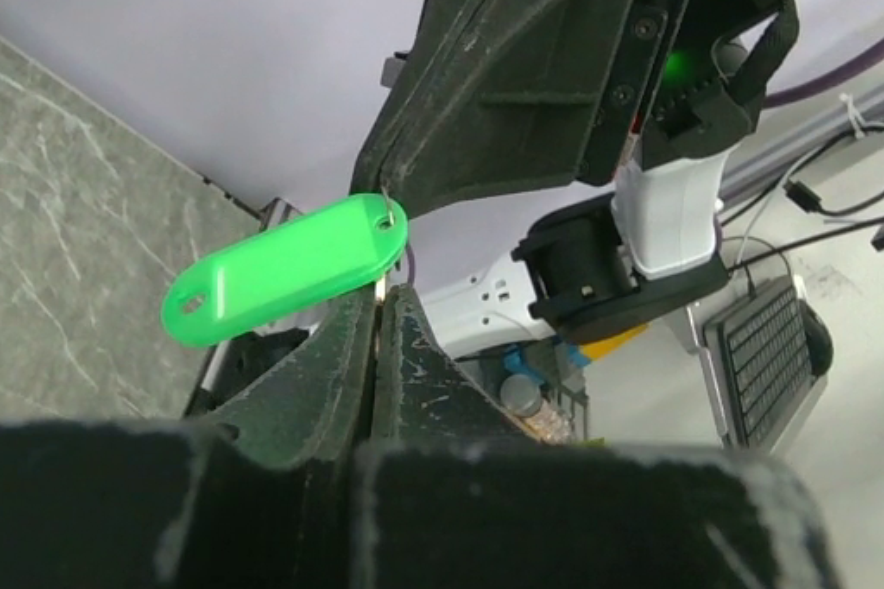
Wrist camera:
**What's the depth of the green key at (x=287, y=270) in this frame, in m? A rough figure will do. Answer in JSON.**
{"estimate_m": 0.13}

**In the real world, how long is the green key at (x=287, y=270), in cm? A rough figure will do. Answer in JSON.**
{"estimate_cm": 5}

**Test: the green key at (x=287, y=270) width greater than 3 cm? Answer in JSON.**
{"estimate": false}

